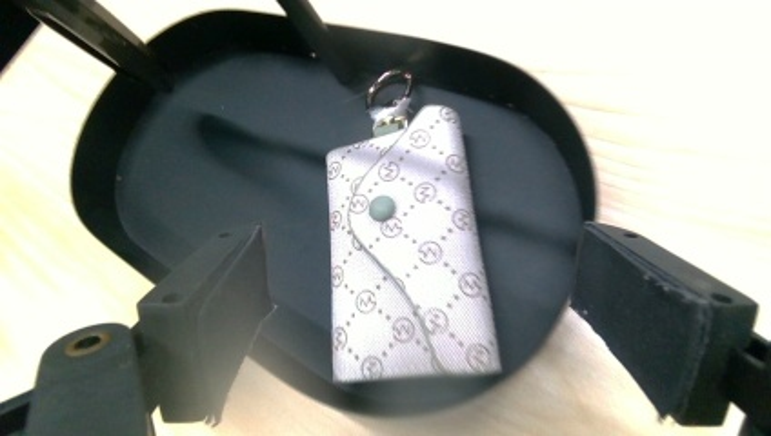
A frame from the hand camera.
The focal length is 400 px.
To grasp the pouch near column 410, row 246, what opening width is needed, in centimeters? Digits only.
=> 5.9
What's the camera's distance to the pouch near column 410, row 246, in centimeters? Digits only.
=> 14.5
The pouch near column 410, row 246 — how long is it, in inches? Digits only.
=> 3.7
